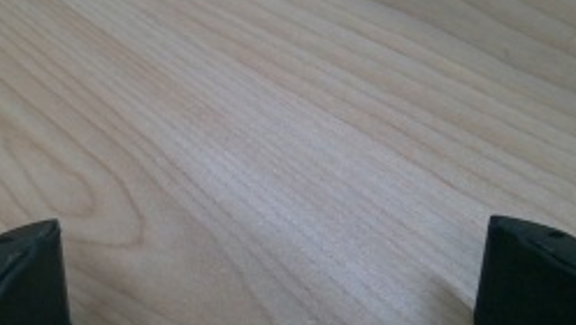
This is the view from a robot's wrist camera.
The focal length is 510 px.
(1) Let me know the depth of the spot at (8, 19).
Solution: ~13.8 cm
(2) Say which is nearer to the lens: the spot at (166, 47) or the spot at (344, 210).
Solution: the spot at (344, 210)
(3) Camera-to-spot at (286, 323) range?
Solution: ~9.9 cm
(4) The spot at (8, 19) and the spot at (193, 73): distance?
Solution: ~5.7 cm
(5) depth of the spot at (193, 73)
Solution: ~13.3 cm
(6) Tell me the distance from the viewpoint to the spot at (94, 277).
Solution: ~9.9 cm
(7) If you measured straight from the spot at (166, 47) to the spot at (68, 126) with a ruler, what would you get?
Solution: ~3.5 cm
(8) Would you say the spot at (68, 126) lies more than 29 cm from where the camera is? (yes/no)
Solution: no
